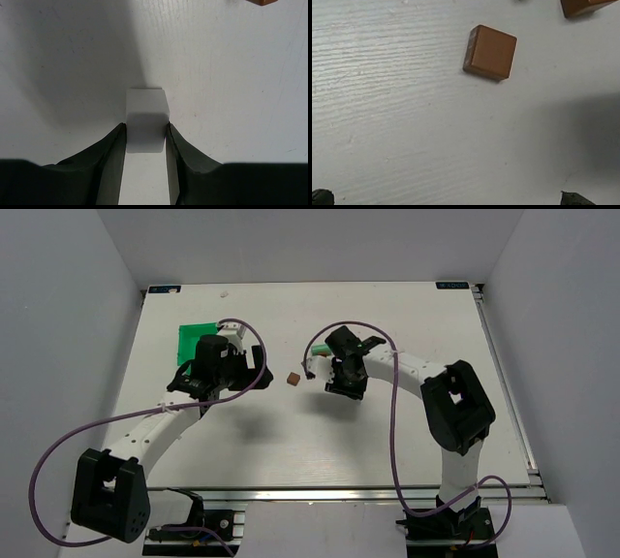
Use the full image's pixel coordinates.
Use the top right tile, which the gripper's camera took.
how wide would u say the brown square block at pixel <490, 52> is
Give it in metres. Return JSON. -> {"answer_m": 0.032}
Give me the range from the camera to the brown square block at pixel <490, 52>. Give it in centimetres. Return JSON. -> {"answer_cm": 27.4}
